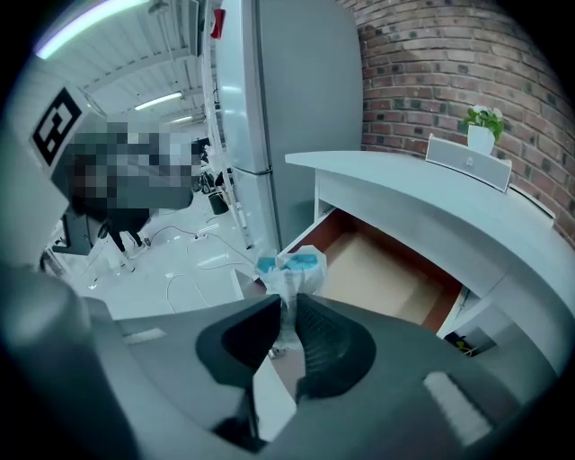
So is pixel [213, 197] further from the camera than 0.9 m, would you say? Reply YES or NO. YES.
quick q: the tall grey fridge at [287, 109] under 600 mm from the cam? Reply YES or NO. YES.
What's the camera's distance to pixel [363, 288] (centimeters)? Around 26 cm.
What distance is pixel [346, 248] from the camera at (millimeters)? Its depth is about 334 mm.
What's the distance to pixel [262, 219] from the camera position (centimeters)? Close to 47 cm.
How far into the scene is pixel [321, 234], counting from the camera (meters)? Approximately 0.31 m.
